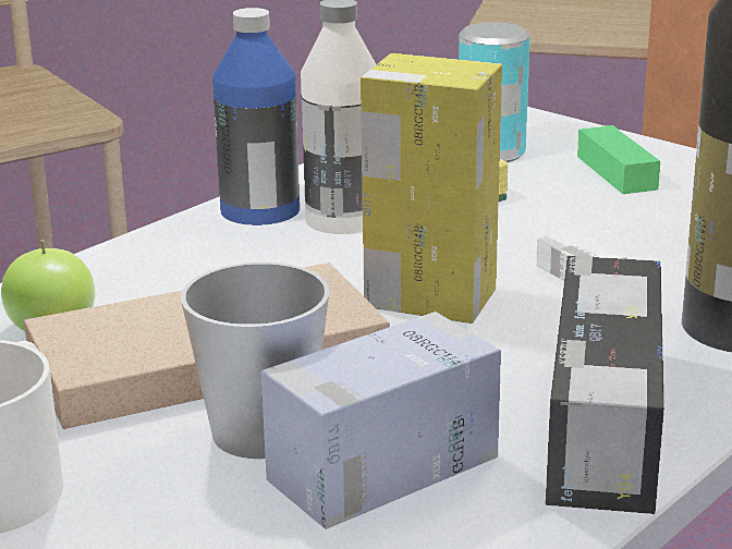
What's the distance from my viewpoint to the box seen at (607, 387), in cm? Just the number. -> 84.2
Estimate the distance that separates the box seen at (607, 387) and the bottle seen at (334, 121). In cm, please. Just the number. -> 42.9
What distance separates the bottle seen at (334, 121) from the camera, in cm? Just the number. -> 119.0
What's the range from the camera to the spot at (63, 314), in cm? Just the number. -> 103.6
